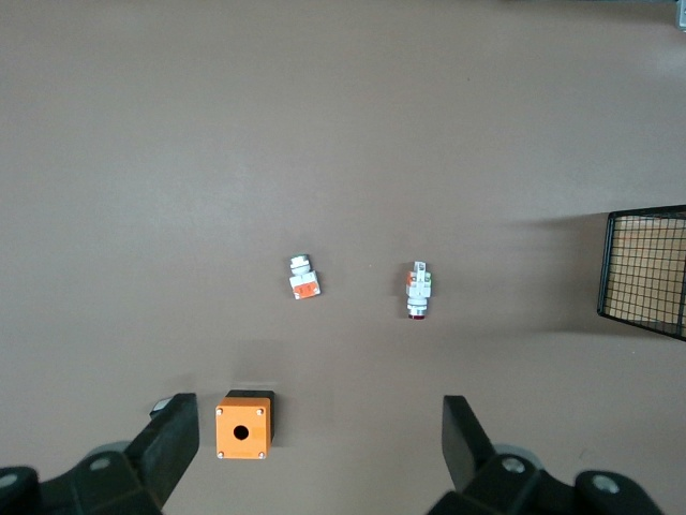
The spot at pixel (598, 182) has a depth from the camera of 24 in.
In this image, the depth of the spot at pixel (324, 420) is roughly 25 in.
From the lens, the spot at pixel (599, 253) is about 25 in away.
From the spot at pixel (324, 420) to the spot at pixel (594, 381) it is 17 in.
In camera coordinates, the spot at pixel (594, 381) has a depth of 25 in.
